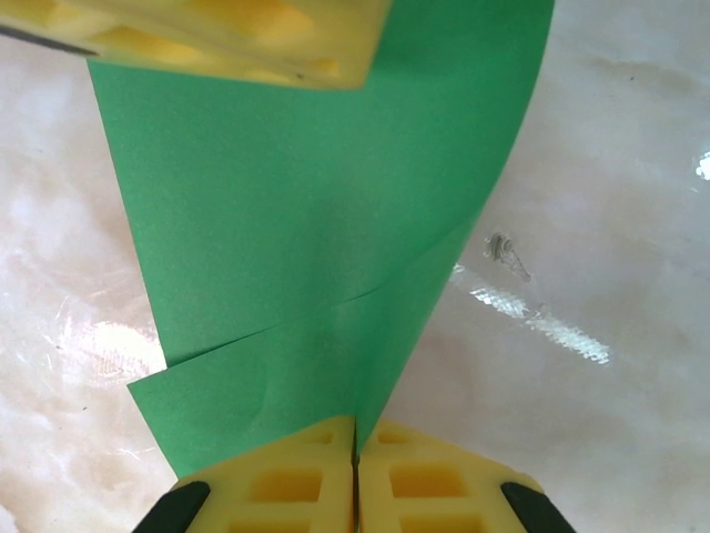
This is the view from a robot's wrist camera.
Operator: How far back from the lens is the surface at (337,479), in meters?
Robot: It's about 0.065 m away.
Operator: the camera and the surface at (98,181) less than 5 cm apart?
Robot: No
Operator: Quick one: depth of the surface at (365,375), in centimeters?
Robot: Estimated at 10.0 cm.
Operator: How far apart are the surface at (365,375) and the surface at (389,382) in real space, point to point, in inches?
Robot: It comes to 0.2 in.
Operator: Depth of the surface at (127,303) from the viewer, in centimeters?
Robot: Looks like 10.2 cm.
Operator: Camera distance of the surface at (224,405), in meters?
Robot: Depth: 0.103 m.
